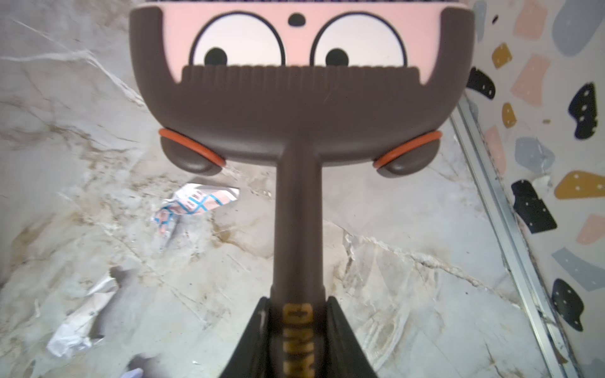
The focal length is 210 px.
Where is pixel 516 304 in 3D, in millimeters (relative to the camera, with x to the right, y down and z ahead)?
(207, 104, 201)

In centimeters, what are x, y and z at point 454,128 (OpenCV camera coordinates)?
(17.5, -6.2, 23.8)

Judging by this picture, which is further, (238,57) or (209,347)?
(209,347)

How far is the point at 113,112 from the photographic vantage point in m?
0.262

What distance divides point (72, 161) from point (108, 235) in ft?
0.328

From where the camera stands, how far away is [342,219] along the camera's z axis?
0.734ft

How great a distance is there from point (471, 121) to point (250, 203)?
30.1cm

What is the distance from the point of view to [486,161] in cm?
27.1

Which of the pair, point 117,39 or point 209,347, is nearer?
point 209,347

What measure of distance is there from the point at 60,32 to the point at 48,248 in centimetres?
26.8

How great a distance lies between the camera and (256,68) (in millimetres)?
88

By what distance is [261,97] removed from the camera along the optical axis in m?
0.087

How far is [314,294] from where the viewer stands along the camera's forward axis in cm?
6.7

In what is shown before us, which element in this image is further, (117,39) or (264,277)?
(117,39)

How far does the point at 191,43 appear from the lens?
0.293 ft

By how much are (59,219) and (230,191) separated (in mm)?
202

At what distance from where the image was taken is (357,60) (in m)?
0.089

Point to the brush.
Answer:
[295,98]
